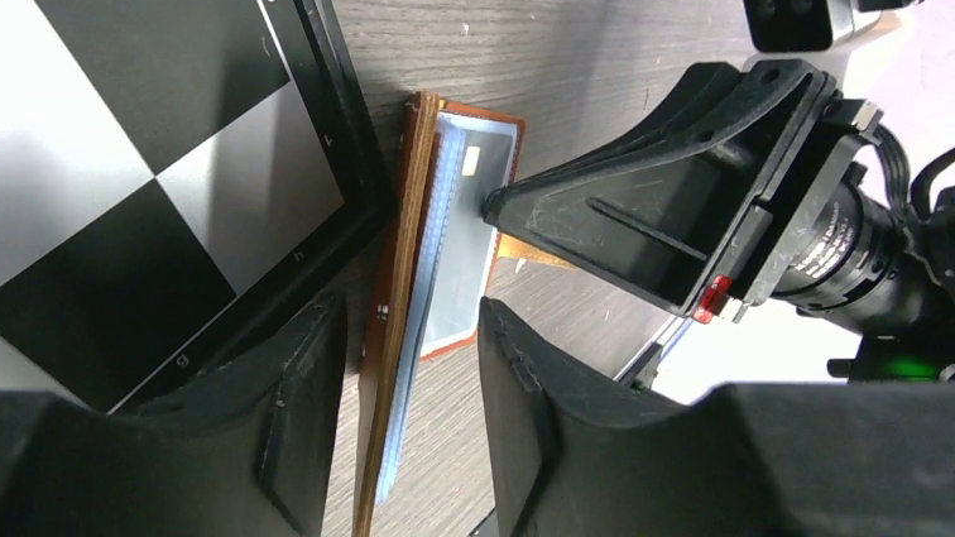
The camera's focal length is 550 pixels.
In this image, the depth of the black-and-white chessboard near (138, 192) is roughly 99 mm.
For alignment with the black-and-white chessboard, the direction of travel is left.
